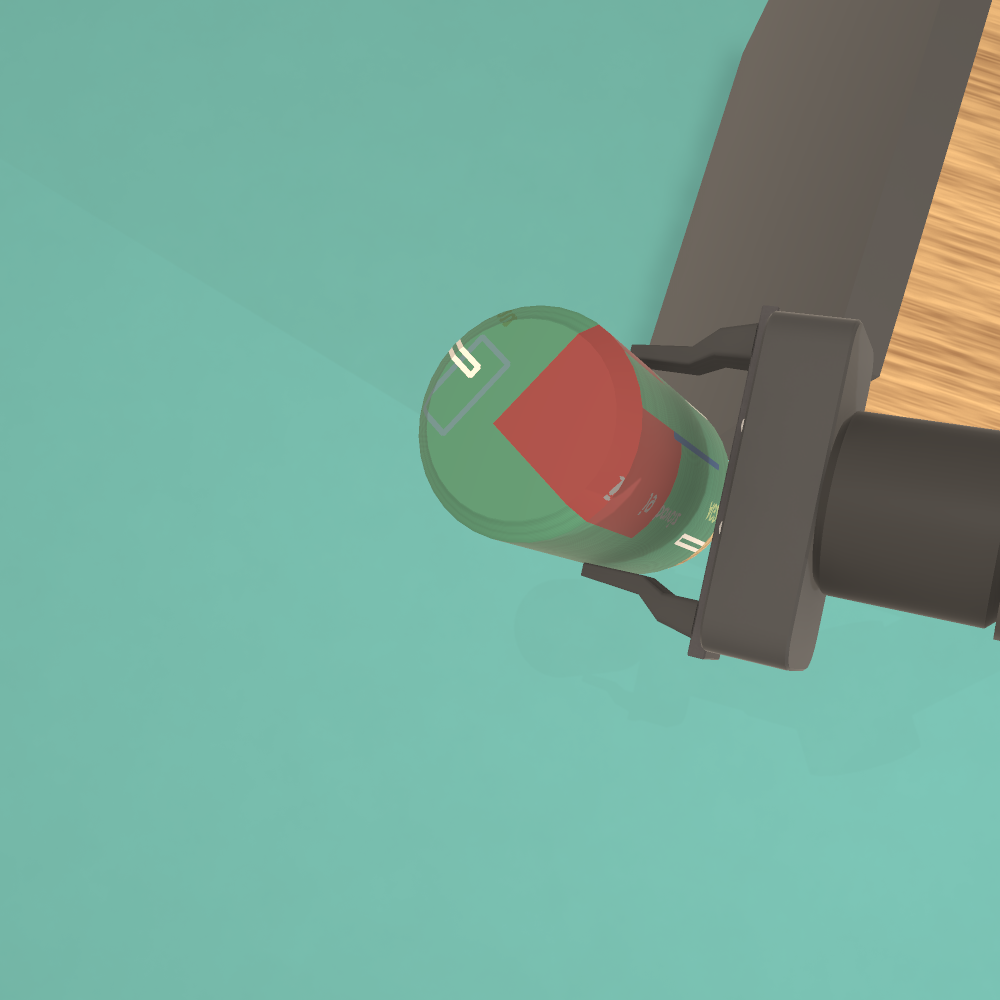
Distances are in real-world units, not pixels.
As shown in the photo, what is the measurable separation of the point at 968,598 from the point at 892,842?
1.107 m

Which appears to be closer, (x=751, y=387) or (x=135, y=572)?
(x=751, y=387)

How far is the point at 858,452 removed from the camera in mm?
340

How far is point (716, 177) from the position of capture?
47.24 inches

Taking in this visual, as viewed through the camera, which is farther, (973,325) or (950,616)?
(973,325)

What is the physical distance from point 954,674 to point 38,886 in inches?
43.39

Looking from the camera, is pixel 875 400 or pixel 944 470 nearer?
pixel 944 470

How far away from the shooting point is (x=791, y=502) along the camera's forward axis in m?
0.347

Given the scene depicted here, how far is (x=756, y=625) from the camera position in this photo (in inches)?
13.63

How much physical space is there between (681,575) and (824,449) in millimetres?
1009

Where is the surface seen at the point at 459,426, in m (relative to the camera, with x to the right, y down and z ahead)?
(-0.013, -0.023, 0.346)

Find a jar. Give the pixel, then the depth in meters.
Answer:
(569, 445), 0.331 meters

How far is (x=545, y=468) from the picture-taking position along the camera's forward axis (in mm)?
333

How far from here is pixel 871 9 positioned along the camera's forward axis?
23.75 inches

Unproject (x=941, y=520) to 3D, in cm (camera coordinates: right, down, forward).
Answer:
(12.8, 0.6, 32.6)

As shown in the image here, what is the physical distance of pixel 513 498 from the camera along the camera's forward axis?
1.101ft

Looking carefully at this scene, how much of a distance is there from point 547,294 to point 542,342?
3.448 ft

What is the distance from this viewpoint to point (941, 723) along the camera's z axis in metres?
1.333
